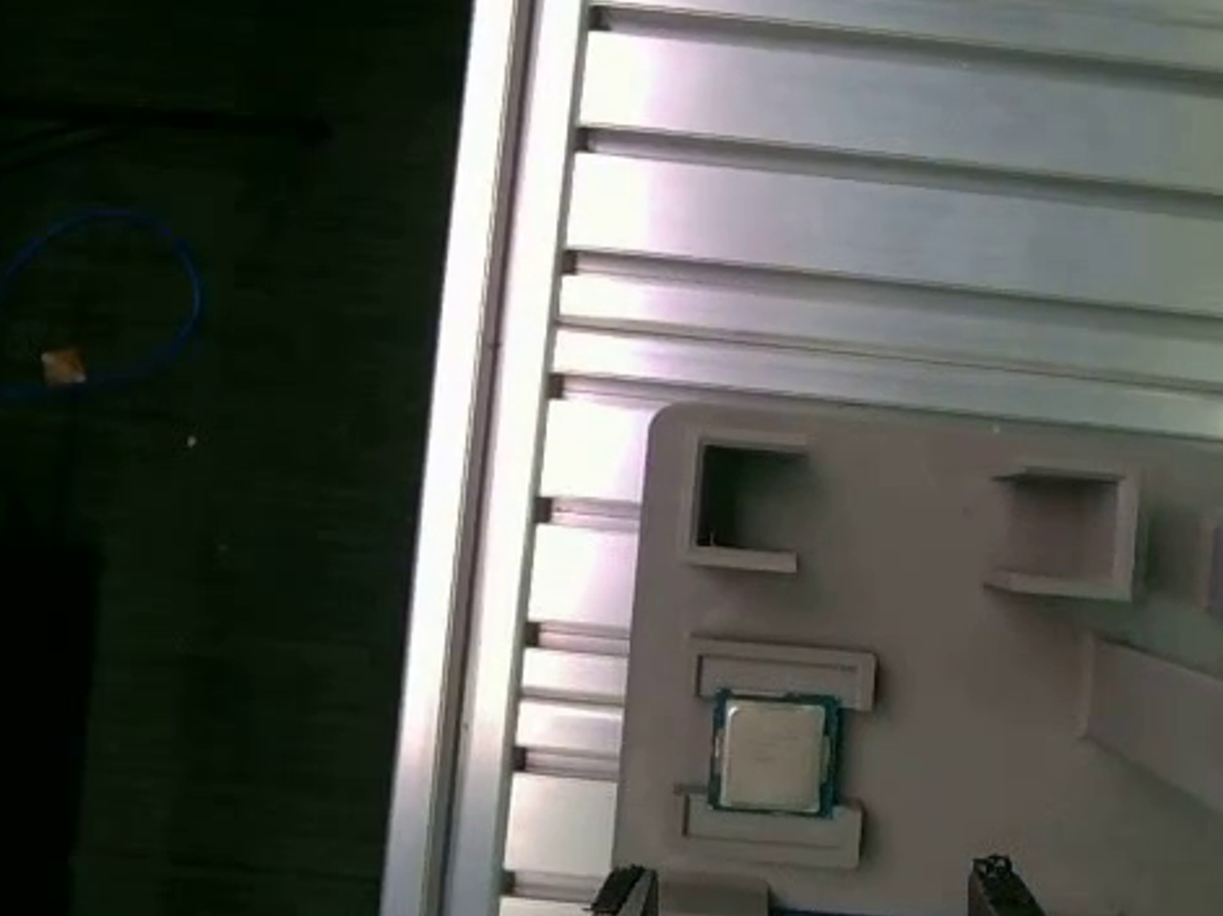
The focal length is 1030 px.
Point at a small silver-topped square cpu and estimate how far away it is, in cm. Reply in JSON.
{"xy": [774, 740], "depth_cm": 30.9}
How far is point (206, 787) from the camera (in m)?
1.168
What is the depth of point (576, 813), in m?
0.330
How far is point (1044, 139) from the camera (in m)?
0.332
